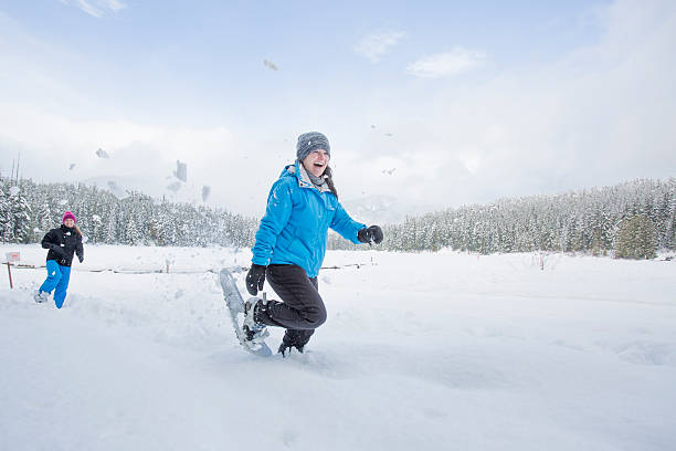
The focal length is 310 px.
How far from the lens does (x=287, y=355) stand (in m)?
2.71

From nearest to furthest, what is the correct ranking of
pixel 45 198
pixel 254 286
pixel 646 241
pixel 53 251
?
pixel 254 286, pixel 53 251, pixel 646 241, pixel 45 198

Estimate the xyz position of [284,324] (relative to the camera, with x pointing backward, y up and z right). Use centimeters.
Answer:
(-257, -81, -44)

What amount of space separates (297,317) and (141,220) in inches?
2686

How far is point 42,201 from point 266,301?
7174 cm

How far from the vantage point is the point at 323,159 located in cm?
297

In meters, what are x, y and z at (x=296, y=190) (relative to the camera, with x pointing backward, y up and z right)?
(-2.73, 0.30, -0.36)

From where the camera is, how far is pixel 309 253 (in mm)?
2803

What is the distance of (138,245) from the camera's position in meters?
55.5

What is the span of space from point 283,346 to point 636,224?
50958 mm

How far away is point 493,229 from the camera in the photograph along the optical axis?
77688 millimetres

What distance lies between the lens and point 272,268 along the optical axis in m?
2.68

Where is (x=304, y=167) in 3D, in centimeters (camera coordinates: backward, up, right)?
(-295, 55, -32)

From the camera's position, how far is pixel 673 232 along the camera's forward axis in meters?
39.0

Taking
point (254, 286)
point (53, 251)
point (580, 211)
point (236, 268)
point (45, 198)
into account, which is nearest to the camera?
point (254, 286)

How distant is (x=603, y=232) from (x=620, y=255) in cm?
1601

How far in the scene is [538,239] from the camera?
67938 mm

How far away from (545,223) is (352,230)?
3255 inches

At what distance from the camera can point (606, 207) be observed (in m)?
63.3

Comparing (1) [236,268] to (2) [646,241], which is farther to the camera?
(2) [646,241]

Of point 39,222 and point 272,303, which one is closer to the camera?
point 272,303

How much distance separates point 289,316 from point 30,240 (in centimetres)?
5874

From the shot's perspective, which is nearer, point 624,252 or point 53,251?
point 53,251
